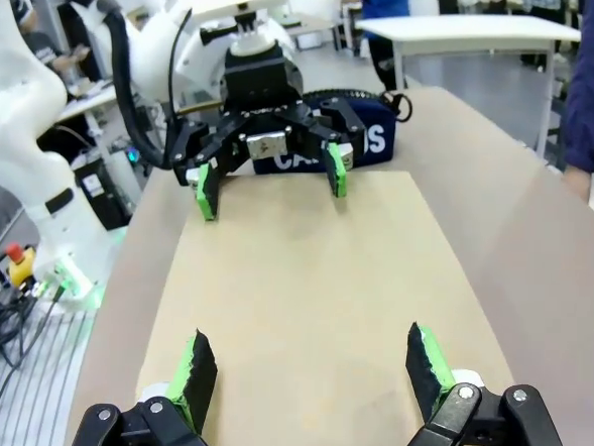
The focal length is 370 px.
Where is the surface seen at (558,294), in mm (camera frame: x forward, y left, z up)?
(269, -237, -64)

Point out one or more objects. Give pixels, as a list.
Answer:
- navy pencil case (368, 139)

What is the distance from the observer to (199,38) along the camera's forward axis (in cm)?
31.0

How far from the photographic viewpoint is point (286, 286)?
18.7 cm

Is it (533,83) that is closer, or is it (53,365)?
(53,365)

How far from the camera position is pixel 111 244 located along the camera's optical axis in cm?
63.4

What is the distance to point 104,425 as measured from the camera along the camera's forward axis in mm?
81

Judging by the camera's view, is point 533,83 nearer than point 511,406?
No

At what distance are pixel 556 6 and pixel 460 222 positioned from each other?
12.146ft

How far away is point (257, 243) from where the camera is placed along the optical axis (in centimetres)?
22.0

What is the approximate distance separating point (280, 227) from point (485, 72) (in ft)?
12.87

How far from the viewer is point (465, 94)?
2.78m

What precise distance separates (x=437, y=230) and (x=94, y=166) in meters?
1.99

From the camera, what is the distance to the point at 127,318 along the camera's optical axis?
353 mm

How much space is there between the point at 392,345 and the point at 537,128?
2638 mm

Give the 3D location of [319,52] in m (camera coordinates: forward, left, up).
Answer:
(4.717, -0.301, 2.357)

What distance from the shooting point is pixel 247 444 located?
0.388ft

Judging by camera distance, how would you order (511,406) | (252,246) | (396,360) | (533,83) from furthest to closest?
(533,83), (252,246), (396,360), (511,406)
